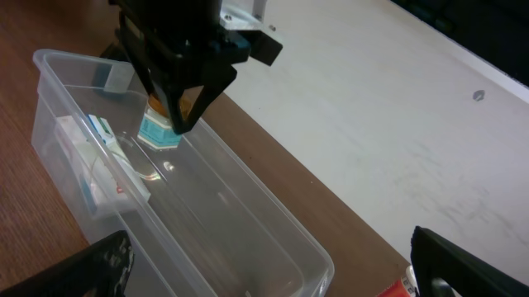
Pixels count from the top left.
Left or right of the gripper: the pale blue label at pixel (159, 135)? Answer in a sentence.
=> With the gripper as reference, the pale blue label at pixel (159, 135) sits to the left.
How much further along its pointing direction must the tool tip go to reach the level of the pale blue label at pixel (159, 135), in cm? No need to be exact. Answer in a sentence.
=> The forward offset of the pale blue label at pixel (159, 135) from the gripper's fingertips along the gripper's pointing direction is 16 cm.
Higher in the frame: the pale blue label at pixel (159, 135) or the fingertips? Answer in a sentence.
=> The pale blue label at pixel (159, 135) is higher in the frame.
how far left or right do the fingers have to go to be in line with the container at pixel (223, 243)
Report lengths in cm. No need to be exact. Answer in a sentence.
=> Seen from the wrist camera, the container at pixel (223, 243) is offset from the fingertips by 5 cm to the left.
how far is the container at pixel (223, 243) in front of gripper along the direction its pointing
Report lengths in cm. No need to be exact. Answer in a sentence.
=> In the gripper's forward direction, the gap from the tips to the container at pixel (223, 243) measures 17 cm.
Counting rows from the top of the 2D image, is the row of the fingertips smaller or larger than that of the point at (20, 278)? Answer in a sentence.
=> The row number is smaller for the fingertips.
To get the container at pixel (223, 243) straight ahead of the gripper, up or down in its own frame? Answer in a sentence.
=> For pointing at the container at pixel (223, 243), the required vertical shift in the end effector's frame is down.
